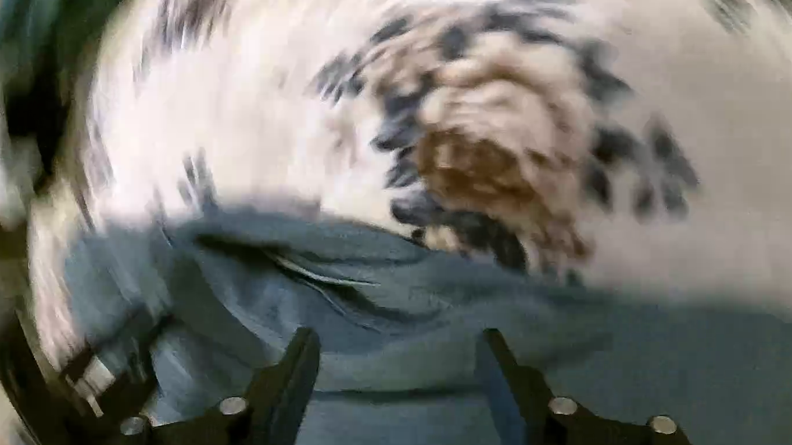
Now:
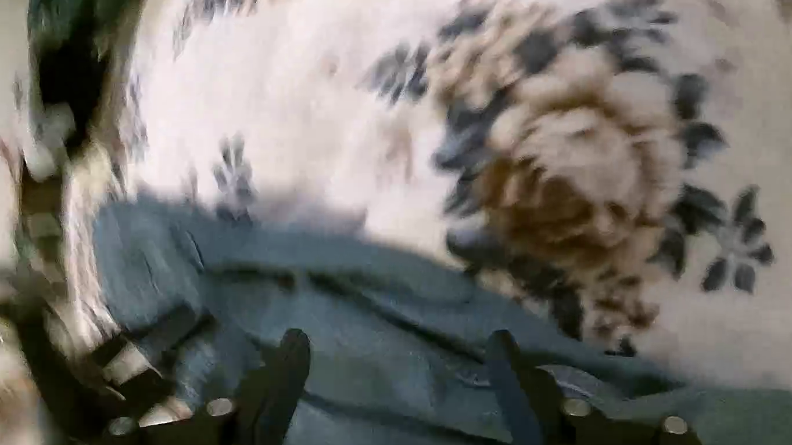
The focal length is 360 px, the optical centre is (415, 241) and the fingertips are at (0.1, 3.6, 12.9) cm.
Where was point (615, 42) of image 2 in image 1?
[521, 23]
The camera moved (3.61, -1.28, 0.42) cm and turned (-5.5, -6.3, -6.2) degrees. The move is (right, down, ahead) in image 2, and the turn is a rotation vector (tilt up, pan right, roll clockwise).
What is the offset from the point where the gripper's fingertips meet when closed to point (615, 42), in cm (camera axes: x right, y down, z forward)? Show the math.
Match in image 1: (521, 23)
Lens distortion: too large to triangulate
Depth ≈ 11.0 cm
Right of the camera ≈ 7.9 cm
Down from the camera ≈ -7.9 cm
From the fingertips = (right, down, depth) − fingertips = (7.9, -7.9, 11.0) − (0.1, 3.6, 12.9) = (7.8, -11.5, -1.9) cm
Would closing now pinch that exact spot? no
